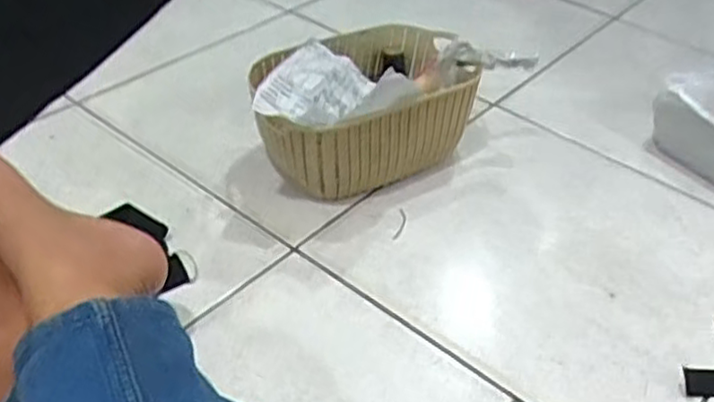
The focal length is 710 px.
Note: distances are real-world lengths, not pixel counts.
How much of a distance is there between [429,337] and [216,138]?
389 millimetres

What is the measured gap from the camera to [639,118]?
3.062 ft

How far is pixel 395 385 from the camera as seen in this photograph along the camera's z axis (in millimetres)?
631

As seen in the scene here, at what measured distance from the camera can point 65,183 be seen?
815 millimetres

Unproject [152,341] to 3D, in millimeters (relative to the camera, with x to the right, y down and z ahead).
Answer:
(-139, 95, 485)

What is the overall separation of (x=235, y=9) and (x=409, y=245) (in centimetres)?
66.8

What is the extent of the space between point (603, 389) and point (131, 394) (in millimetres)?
419

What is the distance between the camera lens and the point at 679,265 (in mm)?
770

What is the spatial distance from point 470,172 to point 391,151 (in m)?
0.116

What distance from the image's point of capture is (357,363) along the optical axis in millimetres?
648

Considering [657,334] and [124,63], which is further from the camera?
[124,63]

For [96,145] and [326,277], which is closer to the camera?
[326,277]

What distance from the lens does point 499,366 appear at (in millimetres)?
652

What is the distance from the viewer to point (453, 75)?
0.837 metres

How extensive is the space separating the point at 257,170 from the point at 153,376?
1.342 ft

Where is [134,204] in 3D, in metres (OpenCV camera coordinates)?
(-0.236, 0.003, 0.755)

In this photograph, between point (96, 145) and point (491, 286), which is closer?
point (491, 286)

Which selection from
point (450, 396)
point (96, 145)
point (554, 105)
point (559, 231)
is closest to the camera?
point (450, 396)

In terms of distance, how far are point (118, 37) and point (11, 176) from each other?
0.536m

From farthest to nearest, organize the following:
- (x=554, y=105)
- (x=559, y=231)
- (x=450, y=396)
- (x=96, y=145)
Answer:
(x=554, y=105)
(x=96, y=145)
(x=559, y=231)
(x=450, y=396)

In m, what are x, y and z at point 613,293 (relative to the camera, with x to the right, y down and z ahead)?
(0.265, 0.096, 0.734)

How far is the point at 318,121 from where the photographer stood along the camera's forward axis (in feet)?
2.381

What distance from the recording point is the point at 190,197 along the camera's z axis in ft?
2.630
